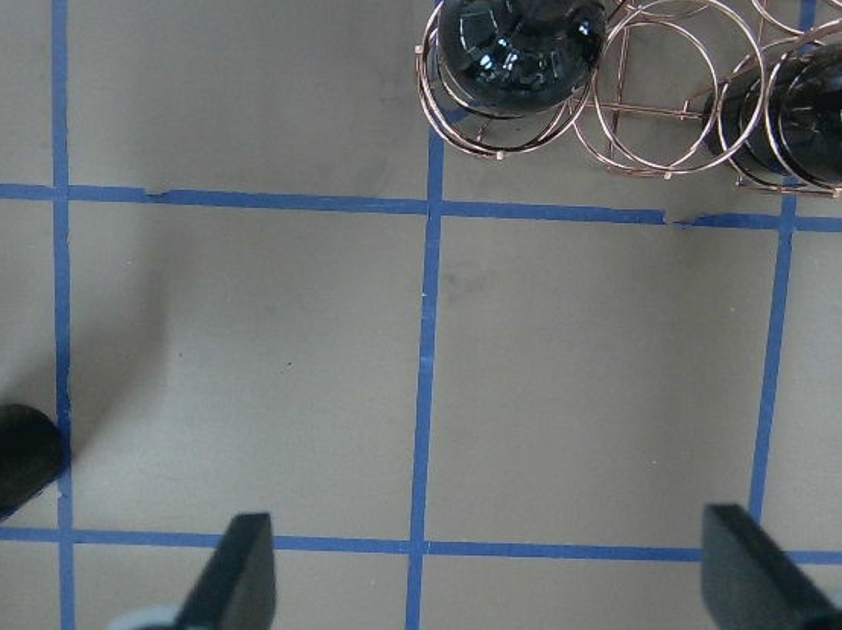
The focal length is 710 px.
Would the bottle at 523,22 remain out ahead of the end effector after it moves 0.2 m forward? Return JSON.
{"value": false}

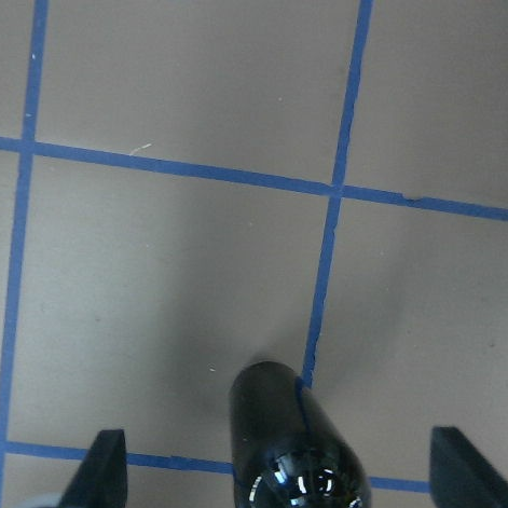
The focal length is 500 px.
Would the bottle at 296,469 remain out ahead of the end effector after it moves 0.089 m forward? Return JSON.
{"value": false}

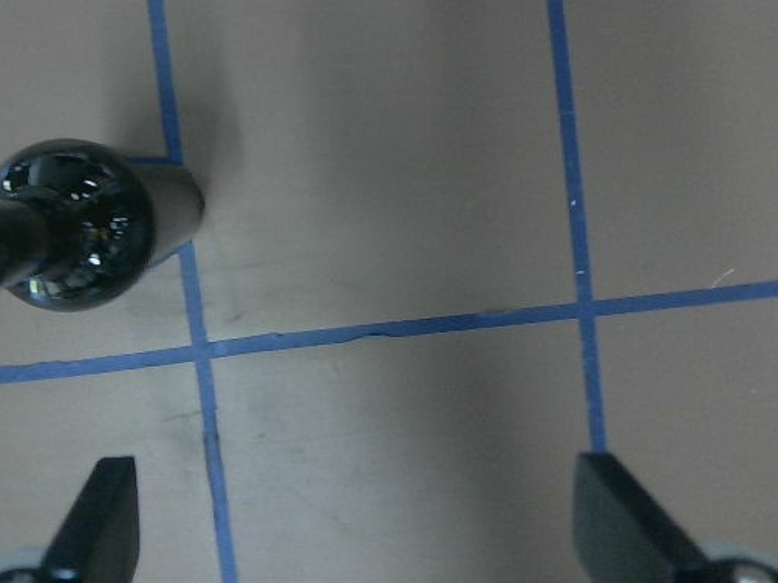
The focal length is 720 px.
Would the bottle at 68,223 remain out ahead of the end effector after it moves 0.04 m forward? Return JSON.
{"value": true}

